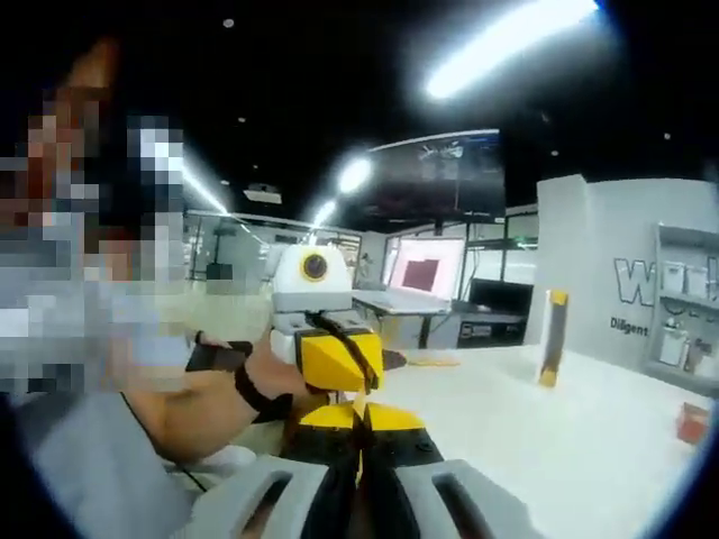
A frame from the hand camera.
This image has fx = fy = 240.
How far is the yellow-tipped upright board located at x=552, y=337 from me, looking through this camera? Give it in meters. Answer: Around 0.44m
Could you work out the distance between pixel x=444, y=344 and the yellow-tipped upright board located at x=552, y=337? Give it in meters. Answer: Around 1.90m
What's the depth of pixel x=296, y=210 in this frame? Give it in meters. Answer: Around 5.05m
